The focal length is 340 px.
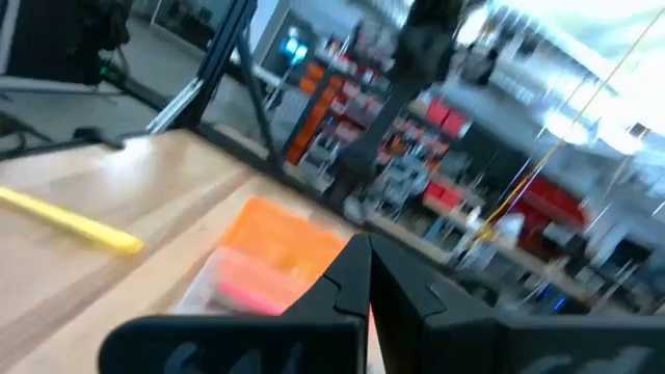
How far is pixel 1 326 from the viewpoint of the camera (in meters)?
0.225

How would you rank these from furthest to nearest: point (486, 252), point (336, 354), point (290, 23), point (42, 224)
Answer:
point (290, 23) > point (486, 252) > point (42, 224) > point (336, 354)

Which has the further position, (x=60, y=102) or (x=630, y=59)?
(x=630, y=59)

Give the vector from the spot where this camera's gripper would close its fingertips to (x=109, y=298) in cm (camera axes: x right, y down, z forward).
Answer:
(-20.0, 7.5, 17.2)

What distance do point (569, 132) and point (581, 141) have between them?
0.166 m

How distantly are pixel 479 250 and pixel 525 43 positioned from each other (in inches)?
95.06

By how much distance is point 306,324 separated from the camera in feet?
0.114

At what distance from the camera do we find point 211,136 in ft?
2.401

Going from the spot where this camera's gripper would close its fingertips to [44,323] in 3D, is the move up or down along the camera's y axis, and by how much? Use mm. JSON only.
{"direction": "down", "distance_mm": 79}

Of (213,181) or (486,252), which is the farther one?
(486,252)

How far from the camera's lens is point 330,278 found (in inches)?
2.86

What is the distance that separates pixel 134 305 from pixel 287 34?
4.745 meters

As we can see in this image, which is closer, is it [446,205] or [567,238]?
[446,205]

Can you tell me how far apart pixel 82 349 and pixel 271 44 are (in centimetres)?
484.2

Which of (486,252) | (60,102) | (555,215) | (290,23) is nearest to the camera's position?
(60,102)

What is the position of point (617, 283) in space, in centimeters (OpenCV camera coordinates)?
(292.5, 97.8, 342.8)

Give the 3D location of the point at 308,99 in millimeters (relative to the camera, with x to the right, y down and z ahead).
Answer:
(-203, -691, 2604)

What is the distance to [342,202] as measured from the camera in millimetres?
757

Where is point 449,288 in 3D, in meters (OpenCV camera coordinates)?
(0.023, 0.020, 0.068)

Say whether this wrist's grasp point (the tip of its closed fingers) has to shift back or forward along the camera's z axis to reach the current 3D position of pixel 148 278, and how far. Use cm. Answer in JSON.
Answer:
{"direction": "forward", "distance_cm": 21.0}

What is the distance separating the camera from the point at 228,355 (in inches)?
1.40

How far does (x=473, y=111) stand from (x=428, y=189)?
2197 mm

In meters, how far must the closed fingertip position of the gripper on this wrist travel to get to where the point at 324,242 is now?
0.415

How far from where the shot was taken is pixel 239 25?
657 mm

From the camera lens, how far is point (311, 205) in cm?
72.8

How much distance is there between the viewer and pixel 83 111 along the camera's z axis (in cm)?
237.8

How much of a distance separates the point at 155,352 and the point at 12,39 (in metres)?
2.925
